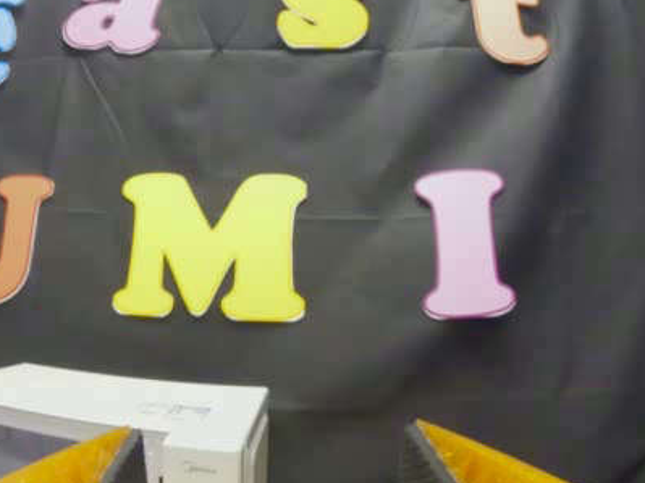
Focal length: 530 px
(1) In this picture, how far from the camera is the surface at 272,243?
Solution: 94.0 cm
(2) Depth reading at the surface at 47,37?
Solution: 95.8 cm
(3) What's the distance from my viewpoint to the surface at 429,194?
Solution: 95.8 cm
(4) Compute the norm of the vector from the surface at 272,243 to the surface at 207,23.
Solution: 55.5 cm
